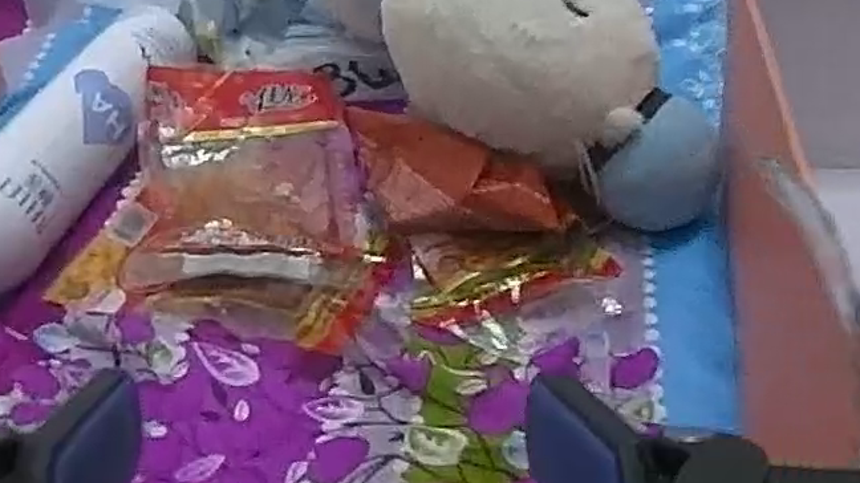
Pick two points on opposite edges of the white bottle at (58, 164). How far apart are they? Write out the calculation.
True size ≈ 5.8 cm
Opposite edges: (10, 119), (94, 197)
Apparent size = √((94 - 10)² + (197 - 119)²) = 115 px
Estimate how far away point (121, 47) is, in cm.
53.9
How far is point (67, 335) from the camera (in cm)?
41.7
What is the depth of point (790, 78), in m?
0.439
